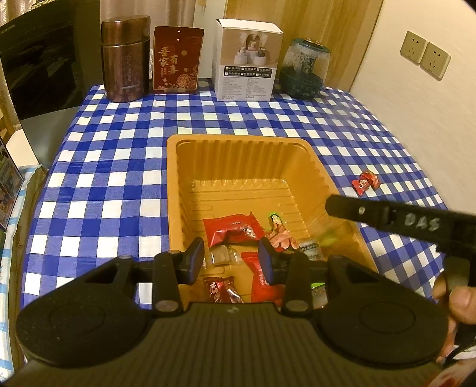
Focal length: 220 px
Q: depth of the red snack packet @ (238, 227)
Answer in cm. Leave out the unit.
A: 25.1
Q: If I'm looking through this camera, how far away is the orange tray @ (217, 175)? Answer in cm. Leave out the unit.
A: 33.1
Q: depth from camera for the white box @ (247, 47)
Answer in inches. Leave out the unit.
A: 15.9
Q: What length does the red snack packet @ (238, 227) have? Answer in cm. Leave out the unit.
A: 6.4
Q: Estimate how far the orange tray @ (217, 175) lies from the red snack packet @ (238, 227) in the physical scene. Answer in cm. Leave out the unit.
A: 10.7
